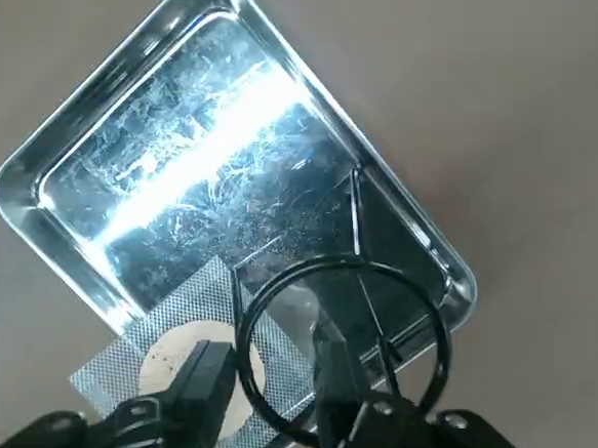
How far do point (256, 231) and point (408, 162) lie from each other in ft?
0.36

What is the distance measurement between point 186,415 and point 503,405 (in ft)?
0.88

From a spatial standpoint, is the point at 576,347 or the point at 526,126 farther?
the point at 576,347

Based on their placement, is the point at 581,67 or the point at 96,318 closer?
the point at 581,67

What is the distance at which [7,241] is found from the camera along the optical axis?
27.6 centimetres

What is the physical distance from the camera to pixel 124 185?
263mm

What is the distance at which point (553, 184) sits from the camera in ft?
0.83

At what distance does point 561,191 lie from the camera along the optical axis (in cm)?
25.5

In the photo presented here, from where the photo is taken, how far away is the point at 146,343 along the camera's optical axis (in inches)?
10.33

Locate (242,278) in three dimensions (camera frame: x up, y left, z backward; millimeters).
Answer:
(-37, 39, -272)

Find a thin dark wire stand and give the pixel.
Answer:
[341,259]

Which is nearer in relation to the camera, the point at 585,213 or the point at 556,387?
the point at 585,213

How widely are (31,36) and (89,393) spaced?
23.0cm

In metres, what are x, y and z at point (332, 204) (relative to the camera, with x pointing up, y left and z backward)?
(0.013, -0.022, -0.260)

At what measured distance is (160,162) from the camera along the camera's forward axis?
260mm

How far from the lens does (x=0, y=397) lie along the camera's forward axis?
0.977 feet

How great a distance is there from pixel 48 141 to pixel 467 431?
273 mm

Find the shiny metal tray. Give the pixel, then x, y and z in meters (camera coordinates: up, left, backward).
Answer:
(207, 136), at (0.056, 0.059, -0.256)

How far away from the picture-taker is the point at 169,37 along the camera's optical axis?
0.24 m
